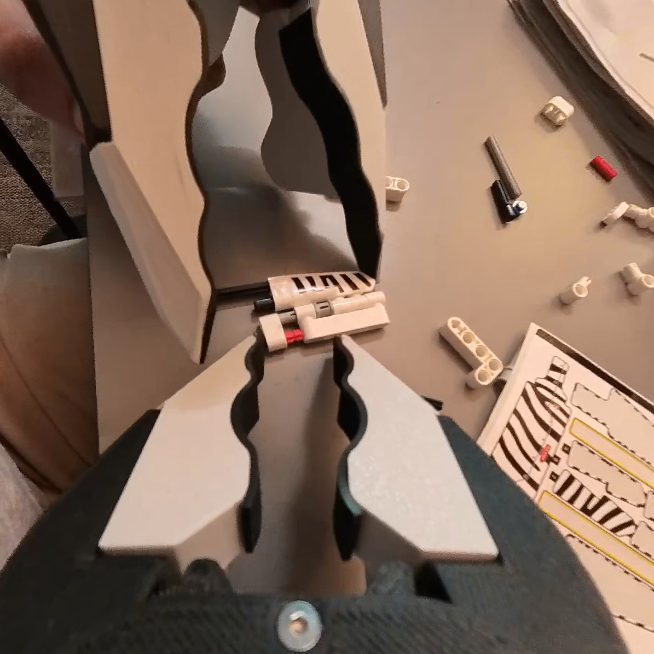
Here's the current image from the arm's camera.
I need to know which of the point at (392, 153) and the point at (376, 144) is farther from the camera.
The point at (392, 153) is further away.
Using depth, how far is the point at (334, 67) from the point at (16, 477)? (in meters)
0.224 meters
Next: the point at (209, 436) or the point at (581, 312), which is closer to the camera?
Looks like the point at (209, 436).
